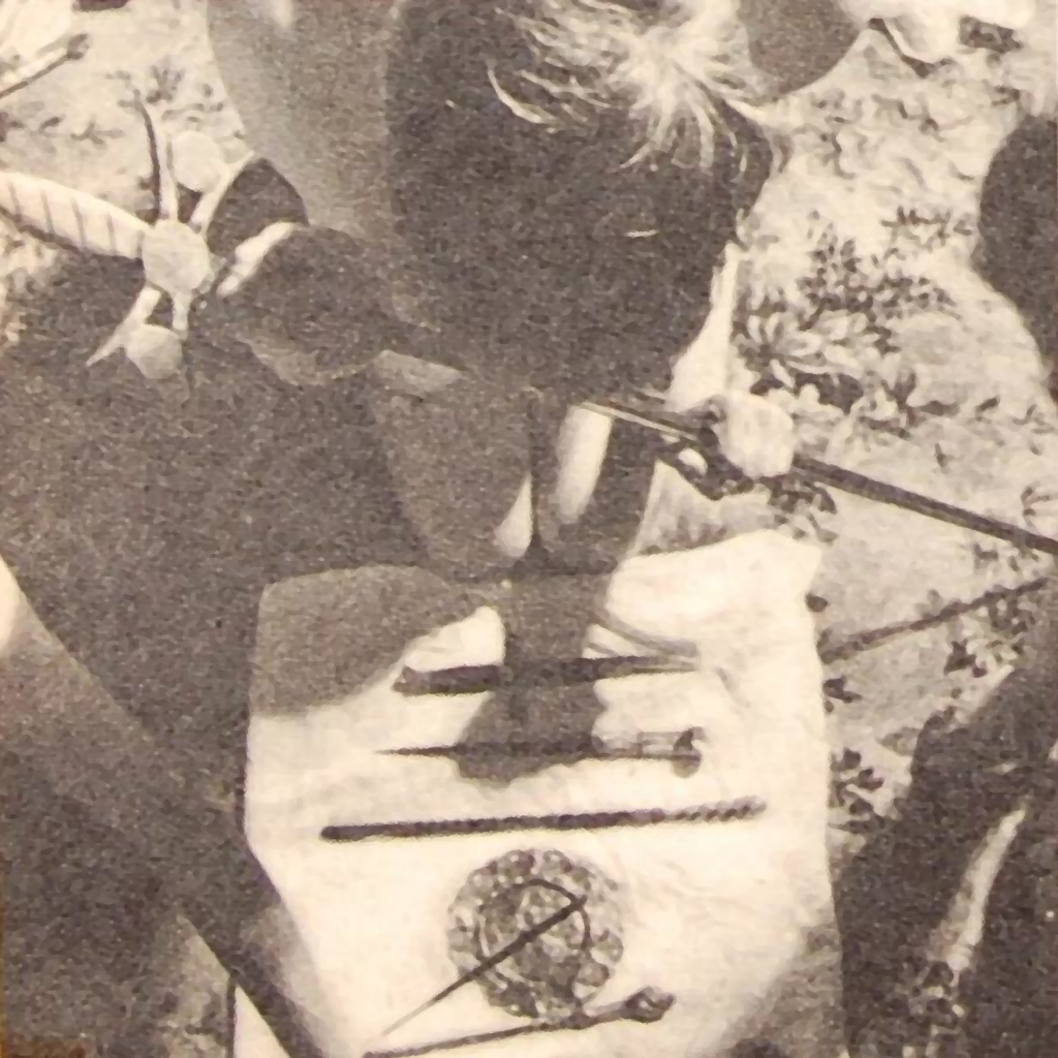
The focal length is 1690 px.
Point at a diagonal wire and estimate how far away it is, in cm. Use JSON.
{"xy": [494, 960], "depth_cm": 132.5}
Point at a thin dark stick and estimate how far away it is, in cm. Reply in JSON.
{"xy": [546, 823], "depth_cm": 133.1}
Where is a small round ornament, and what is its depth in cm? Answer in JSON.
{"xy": [546, 955], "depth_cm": 132.7}
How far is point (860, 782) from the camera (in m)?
1.336
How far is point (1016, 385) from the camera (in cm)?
135.3
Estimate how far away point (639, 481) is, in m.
1.342
